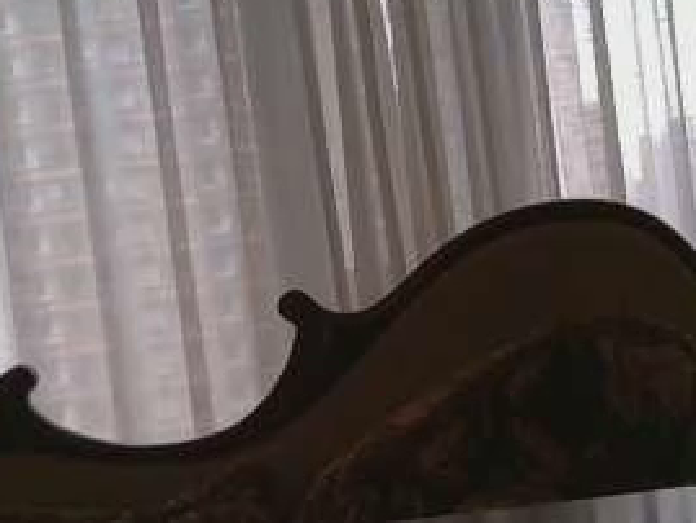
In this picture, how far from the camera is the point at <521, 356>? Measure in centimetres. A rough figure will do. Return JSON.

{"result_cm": 166}

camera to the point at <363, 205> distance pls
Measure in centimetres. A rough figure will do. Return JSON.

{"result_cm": 256}

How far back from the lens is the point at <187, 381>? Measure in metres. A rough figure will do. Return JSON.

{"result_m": 2.53}

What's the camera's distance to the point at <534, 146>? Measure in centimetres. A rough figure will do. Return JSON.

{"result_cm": 255}

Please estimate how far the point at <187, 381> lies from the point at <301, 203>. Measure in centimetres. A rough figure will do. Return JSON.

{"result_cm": 53}

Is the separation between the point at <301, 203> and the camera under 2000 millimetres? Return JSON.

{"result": false}

